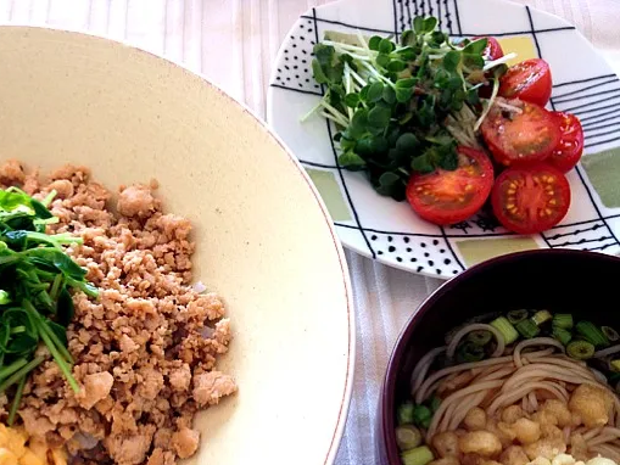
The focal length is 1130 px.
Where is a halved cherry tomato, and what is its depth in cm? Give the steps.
Position in the image: (452, 189)
Edges: (414, 211), (492, 166)
Apparent span = √((492 - 414)² + (211 - 166)²) = 90 px
True span ≈ 3.3 cm
Depth = focal length · true span / apparent span = 1130 · 3.3 / 90 = 41.4 cm
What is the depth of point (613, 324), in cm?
34.9
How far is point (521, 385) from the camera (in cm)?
34.5
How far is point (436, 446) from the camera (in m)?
0.334
